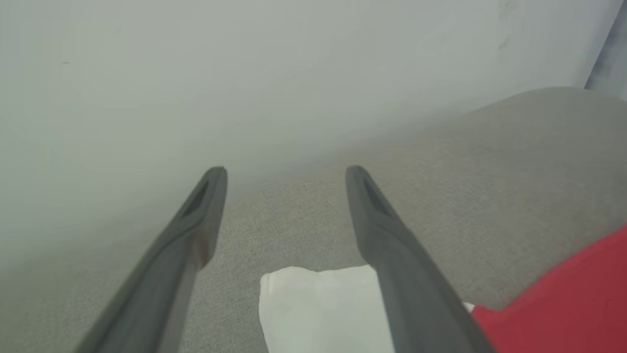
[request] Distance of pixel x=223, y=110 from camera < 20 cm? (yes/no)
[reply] No
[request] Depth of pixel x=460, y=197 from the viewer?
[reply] 33.9 cm
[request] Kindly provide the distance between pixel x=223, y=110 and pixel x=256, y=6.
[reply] 16.5 cm
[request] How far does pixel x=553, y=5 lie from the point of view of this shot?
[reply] 69.9 cm
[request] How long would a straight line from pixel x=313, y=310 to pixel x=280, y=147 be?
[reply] 36.4 cm
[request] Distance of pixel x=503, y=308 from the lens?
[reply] 24.4 cm
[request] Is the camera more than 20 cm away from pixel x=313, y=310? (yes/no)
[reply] Yes
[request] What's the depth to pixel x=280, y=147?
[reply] 57.0 cm
